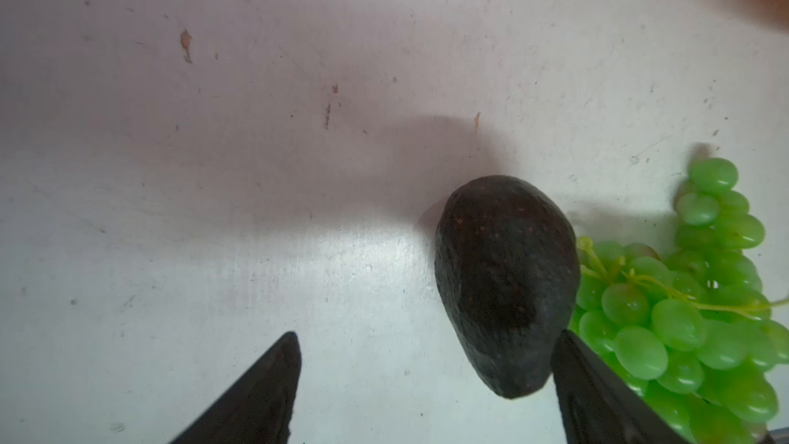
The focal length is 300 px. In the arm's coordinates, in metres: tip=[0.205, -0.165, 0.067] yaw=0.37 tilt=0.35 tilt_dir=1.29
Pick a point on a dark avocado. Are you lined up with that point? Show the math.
Dark avocado: at (507, 259)
Going straight down, the gripper lands at: (395, 263)
Error right in the image: about 0.034 m
Error up in the image: about 0.020 m
Image right, in the arm's axes = (cos(yaw), sin(yaw)) = (cos(0.37), sin(0.37)) = (0.932, 0.362)
Image up, in the arm's axes = (-sin(yaw), cos(yaw)) = (-0.362, 0.932)
Move = error right * image right + error up * image up = 0.034 * (0.932, 0.362) + 0.020 * (-0.362, 0.932) = (0.024, 0.031) m
Goal = tip + move = (0.205, -0.165) + (0.024, 0.031) = (0.229, -0.134) m
Distance to move = sqrt(0.024^2 + 0.031^2) = 0.039 m
Lined up (within 0.02 m)? 0.039 >= 0.02, so no
